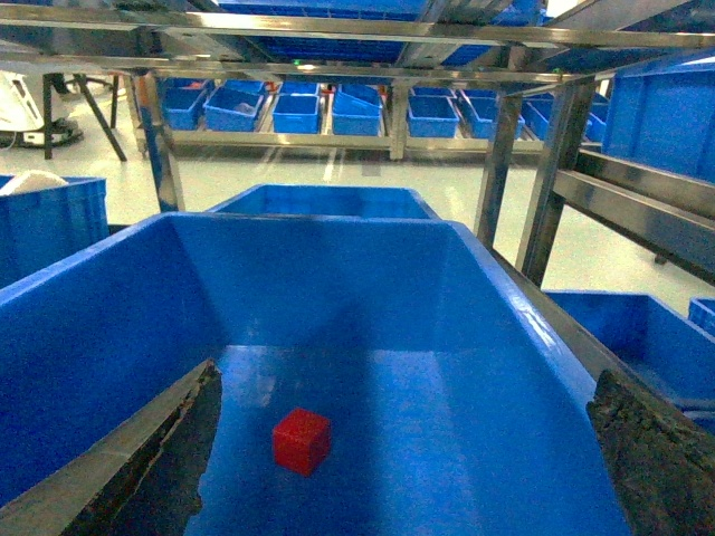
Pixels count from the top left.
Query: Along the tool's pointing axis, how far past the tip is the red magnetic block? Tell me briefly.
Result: It's 6.8 in.
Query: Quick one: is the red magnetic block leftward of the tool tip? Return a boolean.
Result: True
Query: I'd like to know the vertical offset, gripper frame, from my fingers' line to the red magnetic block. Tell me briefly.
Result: It's 8.8 in down.
